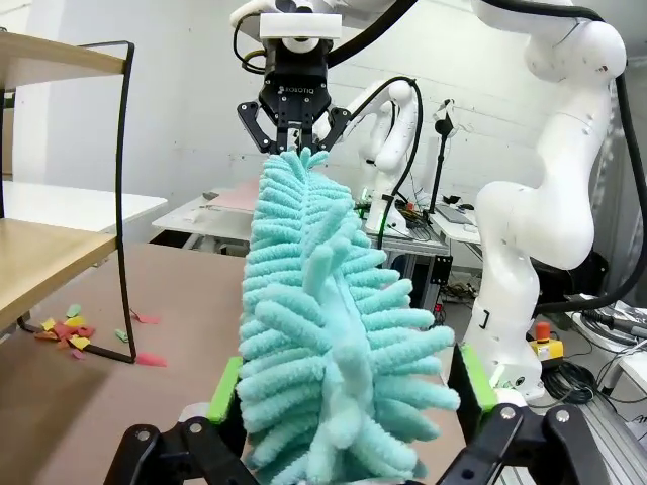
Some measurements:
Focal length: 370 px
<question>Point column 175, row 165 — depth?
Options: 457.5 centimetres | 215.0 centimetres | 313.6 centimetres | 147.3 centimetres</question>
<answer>313.6 centimetres</answer>
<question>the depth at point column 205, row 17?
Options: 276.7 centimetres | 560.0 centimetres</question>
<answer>276.7 centimetres</answer>
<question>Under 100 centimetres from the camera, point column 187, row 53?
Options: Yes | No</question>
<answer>No</answer>
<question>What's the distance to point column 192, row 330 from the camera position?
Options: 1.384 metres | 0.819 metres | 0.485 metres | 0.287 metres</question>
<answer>0.485 metres</answer>
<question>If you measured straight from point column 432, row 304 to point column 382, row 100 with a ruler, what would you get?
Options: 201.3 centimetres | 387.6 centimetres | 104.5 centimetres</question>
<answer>104.5 centimetres</answer>
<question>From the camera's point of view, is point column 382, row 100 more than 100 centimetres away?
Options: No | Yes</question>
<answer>Yes</answer>
